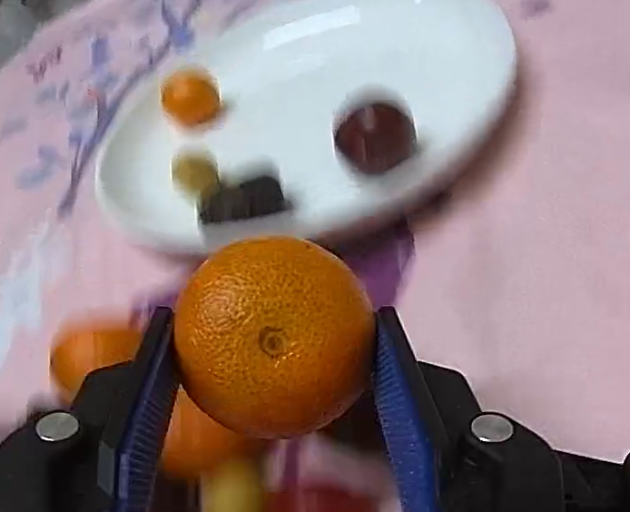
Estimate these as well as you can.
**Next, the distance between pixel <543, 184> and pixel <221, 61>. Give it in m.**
0.26 m

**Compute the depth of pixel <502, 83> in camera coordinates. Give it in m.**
0.24 m

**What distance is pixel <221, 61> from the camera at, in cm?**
40 cm

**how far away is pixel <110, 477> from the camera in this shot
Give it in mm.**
72 mm

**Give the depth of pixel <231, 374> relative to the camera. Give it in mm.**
106 mm

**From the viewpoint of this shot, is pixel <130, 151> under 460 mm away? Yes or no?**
yes

